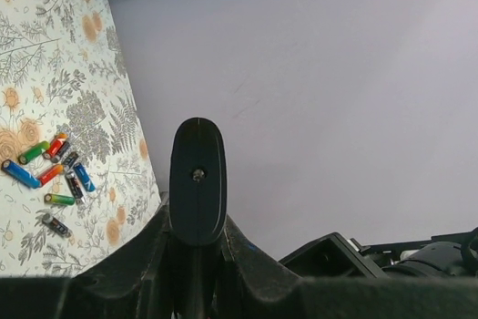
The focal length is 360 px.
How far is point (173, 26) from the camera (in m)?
0.67
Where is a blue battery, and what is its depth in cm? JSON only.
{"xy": [10, 168], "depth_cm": 32.2}
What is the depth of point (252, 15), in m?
0.64
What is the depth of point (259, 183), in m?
0.76
